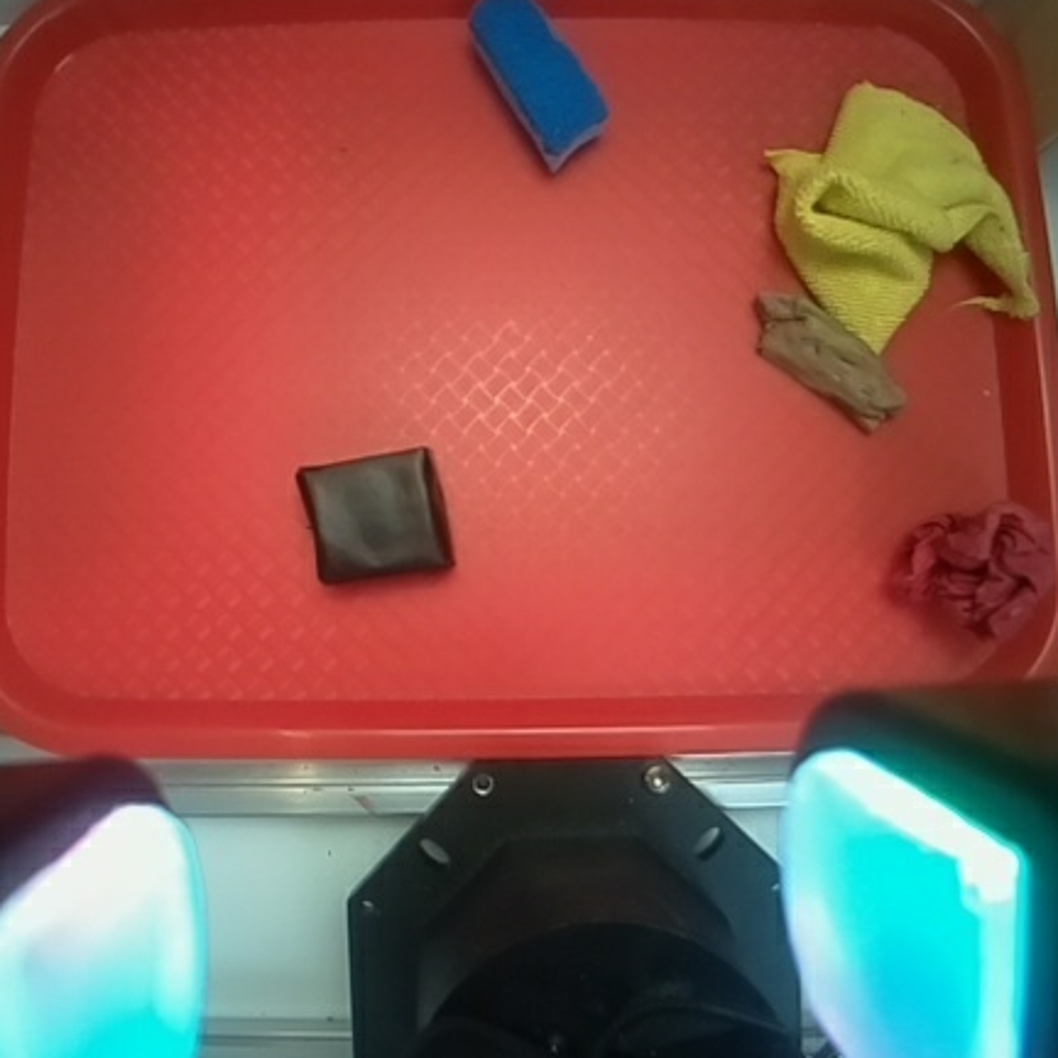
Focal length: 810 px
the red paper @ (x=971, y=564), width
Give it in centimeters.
About 4.6 cm
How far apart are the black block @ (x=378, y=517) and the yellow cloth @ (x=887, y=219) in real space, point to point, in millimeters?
About 206 mm
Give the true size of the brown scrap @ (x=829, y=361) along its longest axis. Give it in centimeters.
About 6.3 cm
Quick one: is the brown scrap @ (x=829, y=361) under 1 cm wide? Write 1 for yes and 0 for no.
0
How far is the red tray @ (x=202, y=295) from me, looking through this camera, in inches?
About 11.9 in
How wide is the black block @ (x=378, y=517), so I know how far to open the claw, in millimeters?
About 47 mm
